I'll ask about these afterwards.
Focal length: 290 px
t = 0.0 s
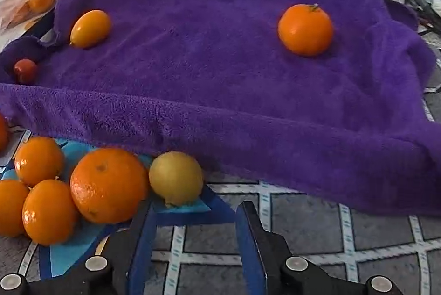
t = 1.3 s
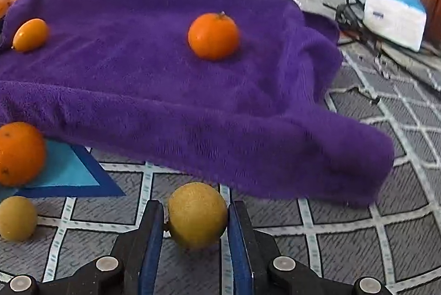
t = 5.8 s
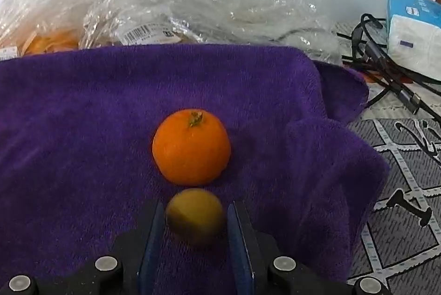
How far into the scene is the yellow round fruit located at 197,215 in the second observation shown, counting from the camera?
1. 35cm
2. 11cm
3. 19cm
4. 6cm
2
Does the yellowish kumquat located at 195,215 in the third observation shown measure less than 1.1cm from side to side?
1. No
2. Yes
1
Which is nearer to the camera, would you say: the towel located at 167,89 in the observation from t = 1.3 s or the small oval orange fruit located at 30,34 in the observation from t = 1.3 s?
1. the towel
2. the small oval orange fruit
1
